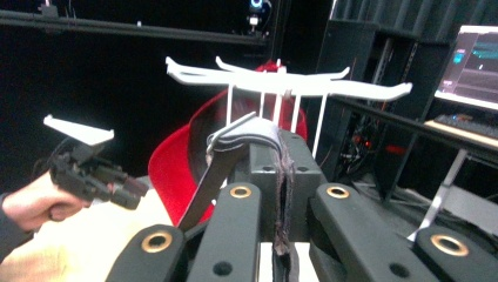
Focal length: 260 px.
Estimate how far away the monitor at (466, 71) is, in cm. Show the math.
Physical span ~ 36.1 cm
Opposite edges: (466, 26), (466, 103)
Span in pixels = 103 - 26 = 77 px
Distance = focal length * physical span / span in pixels = 260 * 36.1 / 77 = 121.9 cm
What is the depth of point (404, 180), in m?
1.901
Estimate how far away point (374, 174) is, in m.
1.941
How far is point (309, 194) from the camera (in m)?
0.081
